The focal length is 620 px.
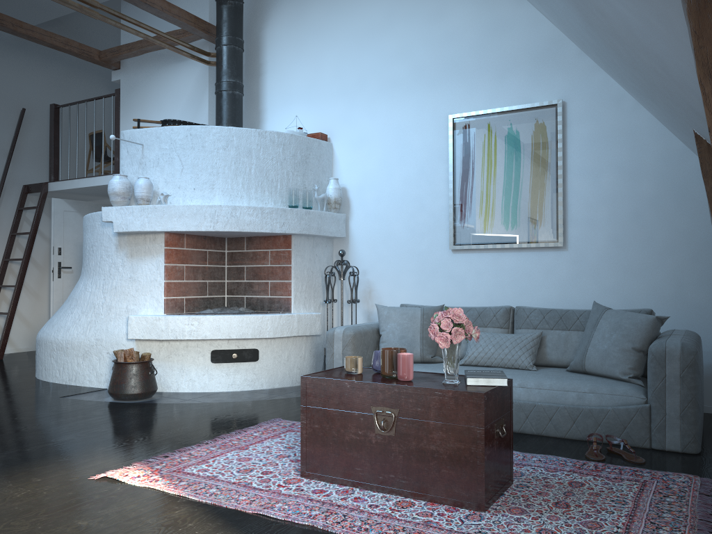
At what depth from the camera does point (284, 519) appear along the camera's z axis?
96.1 inches

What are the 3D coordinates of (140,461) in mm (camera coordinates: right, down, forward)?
(-1137, 1024, 3248)

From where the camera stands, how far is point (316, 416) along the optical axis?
116 inches

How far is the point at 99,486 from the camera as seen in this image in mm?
2852

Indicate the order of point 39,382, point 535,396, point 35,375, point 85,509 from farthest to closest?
point 35,375 → point 39,382 → point 535,396 → point 85,509

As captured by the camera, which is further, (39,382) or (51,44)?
(51,44)

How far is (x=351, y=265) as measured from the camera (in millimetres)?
5512

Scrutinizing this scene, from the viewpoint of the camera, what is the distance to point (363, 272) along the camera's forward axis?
588 centimetres

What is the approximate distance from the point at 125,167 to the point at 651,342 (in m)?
4.48

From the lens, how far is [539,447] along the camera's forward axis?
3.52 metres

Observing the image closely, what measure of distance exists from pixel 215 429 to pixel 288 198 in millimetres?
2389

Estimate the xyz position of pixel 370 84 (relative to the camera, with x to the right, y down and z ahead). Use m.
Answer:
(0.14, -1.74, 5.88)

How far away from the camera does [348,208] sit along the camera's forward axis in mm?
5973

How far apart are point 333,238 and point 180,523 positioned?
389cm

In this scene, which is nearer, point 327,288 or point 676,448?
point 676,448

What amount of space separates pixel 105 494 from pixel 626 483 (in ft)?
7.81

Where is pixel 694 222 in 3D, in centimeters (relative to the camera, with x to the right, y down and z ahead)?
(248, -32, 451)

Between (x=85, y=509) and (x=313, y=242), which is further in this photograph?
(x=313, y=242)

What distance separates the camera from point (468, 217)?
5334 millimetres

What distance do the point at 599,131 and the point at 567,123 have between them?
256 mm

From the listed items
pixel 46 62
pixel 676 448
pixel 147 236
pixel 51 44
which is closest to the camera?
pixel 676 448

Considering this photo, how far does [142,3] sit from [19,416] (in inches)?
147

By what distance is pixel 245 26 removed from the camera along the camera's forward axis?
666 centimetres
